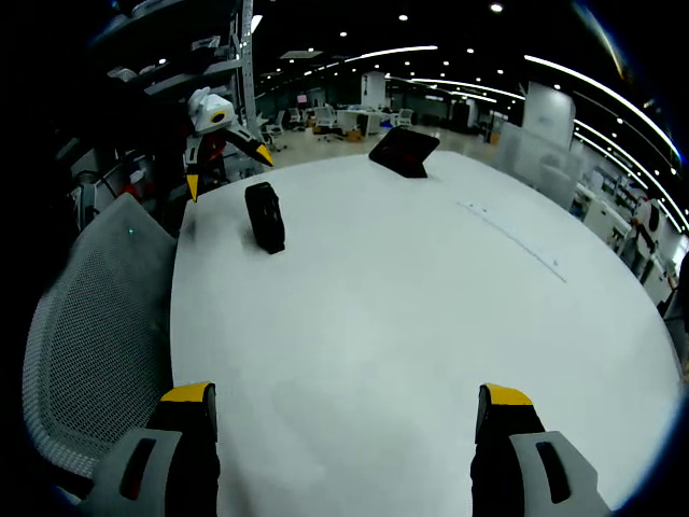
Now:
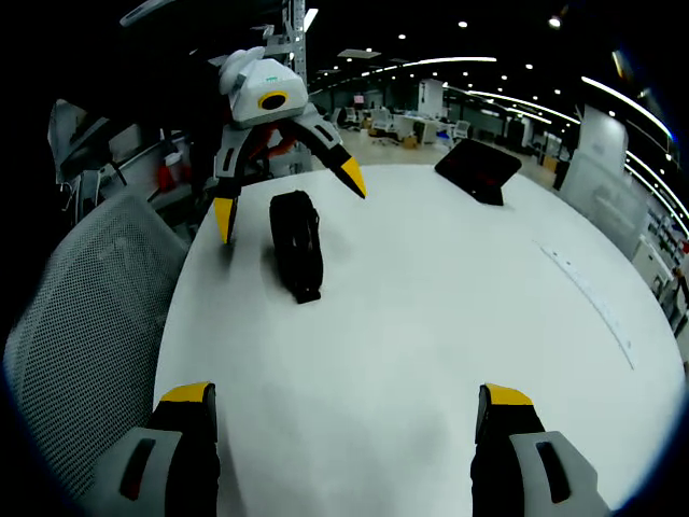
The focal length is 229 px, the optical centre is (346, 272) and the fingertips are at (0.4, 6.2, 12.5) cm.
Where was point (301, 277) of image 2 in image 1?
[271, 243]
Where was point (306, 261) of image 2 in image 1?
[274, 231]
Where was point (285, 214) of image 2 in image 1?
[259, 198]
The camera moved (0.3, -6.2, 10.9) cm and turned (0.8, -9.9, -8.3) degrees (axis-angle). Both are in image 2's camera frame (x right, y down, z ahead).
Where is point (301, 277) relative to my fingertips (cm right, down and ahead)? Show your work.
Match in image 1: (271, 243)
Lens distortion: too large to triangulate
Depth by eye ≈ 22.3 cm
Right of the camera = (x - centre x) * depth / focal length = (301 - 346) * 22.3 / 229 = -4.4 cm
Down from the camera = (y - centre y) * depth / focal length = (277 - 272) * 22.3 / 229 = 0.5 cm
Offset = (right, down, depth) - fingertips = (-4.4, 0.5, 22.3) - (0.4, 6.2, 12.5) = (-4.8, -5.7, 9.8) cm
Would closing now pinch that exact spot? no
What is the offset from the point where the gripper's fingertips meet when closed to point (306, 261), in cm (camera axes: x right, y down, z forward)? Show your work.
Match in image 1: (274, 231)
Lens distortion: too large to triangulate
Depth by eye ≈ 22.1 cm
Right of the camera ≈ -4.0 cm
Down from the camera ≈ -1.2 cm
Offset = (right, down, depth) - fingertips = (-4.0, -1.2, 22.1) - (0.4, 6.2, 12.5) = (-4.4, -7.4, 9.6) cm
Would closing now pinch that exact spot? no
